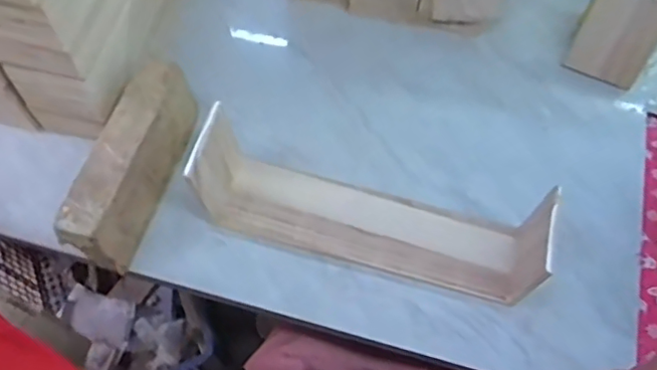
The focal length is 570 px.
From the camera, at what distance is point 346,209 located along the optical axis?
2.090 feet

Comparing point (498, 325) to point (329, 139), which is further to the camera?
point (329, 139)

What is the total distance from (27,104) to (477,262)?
0.517 m

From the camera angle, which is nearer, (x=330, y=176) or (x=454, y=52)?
(x=330, y=176)

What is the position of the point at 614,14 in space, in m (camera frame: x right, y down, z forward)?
(0.345, -0.206, 0.688)

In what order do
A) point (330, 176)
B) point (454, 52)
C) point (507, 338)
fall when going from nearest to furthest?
point (507, 338)
point (330, 176)
point (454, 52)

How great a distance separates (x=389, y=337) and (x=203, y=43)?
419mm

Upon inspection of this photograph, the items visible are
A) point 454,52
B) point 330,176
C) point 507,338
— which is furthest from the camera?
point 454,52

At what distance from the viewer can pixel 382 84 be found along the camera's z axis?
0.720 metres

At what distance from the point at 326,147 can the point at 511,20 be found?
1.049 ft

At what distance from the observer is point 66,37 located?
0.500 metres

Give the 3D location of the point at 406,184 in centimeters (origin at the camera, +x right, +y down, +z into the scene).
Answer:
(9.0, -0.1, 66.0)

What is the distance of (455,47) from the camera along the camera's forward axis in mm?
743

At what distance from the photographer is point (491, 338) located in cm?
58.8

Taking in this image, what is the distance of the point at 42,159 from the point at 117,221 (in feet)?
0.565

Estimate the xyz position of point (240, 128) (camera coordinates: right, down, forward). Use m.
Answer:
(-0.105, -0.068, 0.684)

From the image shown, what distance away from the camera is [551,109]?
2.360ft

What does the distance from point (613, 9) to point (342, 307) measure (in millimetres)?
480

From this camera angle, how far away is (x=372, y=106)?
0.708m

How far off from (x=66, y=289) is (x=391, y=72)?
949 mm

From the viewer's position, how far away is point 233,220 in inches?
24.64

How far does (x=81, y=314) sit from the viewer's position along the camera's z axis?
1.212 m
